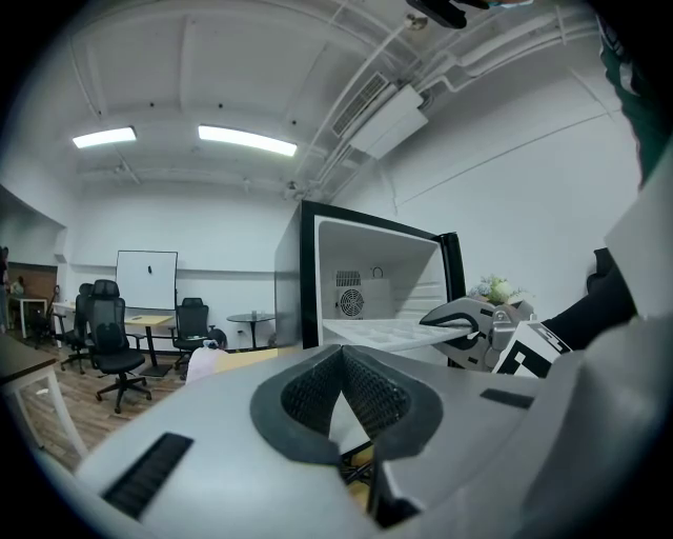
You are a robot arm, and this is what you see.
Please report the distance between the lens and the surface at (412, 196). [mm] about 1775 mm
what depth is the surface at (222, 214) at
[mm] about 2372 mm
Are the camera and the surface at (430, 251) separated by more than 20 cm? yes
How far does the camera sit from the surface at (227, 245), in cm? about 240.6 cm
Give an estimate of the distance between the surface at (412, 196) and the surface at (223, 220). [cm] about 301.2 cm
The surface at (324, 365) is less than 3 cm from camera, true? no
